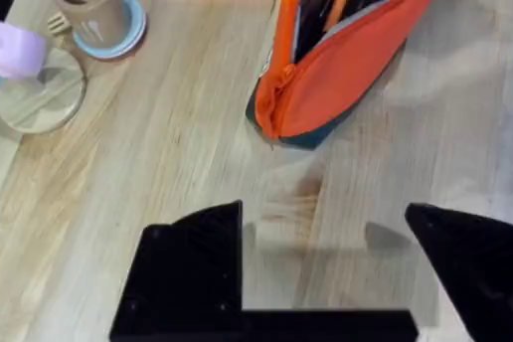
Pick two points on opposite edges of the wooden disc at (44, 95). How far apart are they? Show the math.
Physical span: about 9.9 cm
Endpoints: (5, 121), (82, 70)
Span in pixels = sqrt((82 - 5)^2 + (121 - 70)^2) = 92 px
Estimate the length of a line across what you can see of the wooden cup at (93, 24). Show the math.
Physical span: about 5.7 cm
Endpoints: (71, 24), (130, 24)
Span in pixels = 130 - 71 = 59 px
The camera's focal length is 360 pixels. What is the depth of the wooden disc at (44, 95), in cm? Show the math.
Distance = focal length * physical span / span in pixels = 360 * 9.9 / 92 = 38.7 cm
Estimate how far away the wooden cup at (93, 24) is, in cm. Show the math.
Distance = focal length * physical span / span in pixels = 360 * 5.7 / 59 = 34.8 cm
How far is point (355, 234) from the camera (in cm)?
31.4
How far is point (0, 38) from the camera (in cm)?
28.0
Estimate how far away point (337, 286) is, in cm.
30.6
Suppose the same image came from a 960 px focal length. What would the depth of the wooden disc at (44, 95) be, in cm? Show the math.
Distance = focal length * physical span / span in pixels = 960 * 9.9 / 92 = 103.3 cm
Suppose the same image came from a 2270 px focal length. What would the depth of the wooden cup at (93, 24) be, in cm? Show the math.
Distance = focal length * physical span / span in pixels = 2270 * 5.7 / 59 = 219.3 cm
